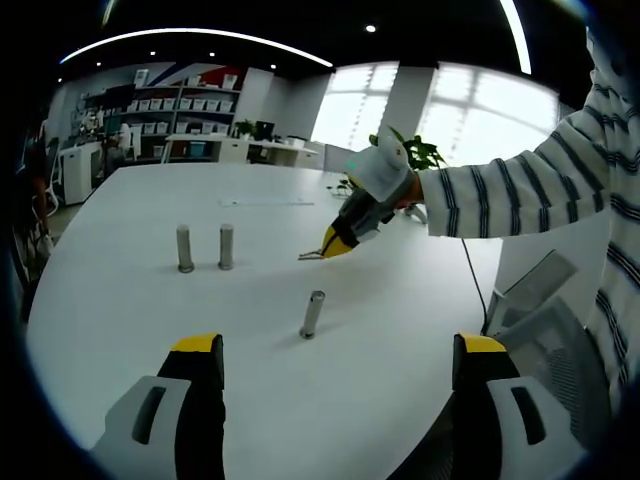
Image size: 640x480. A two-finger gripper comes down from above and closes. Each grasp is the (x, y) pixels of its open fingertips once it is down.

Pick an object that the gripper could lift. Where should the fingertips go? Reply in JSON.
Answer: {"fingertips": [[171, 249], [197, 246]]}

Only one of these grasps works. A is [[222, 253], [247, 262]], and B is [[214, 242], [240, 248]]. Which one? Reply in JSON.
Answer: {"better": "B", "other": "finger_hits_object"}

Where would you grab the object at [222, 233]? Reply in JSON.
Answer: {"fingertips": [[212, 246], [239, 246]]}

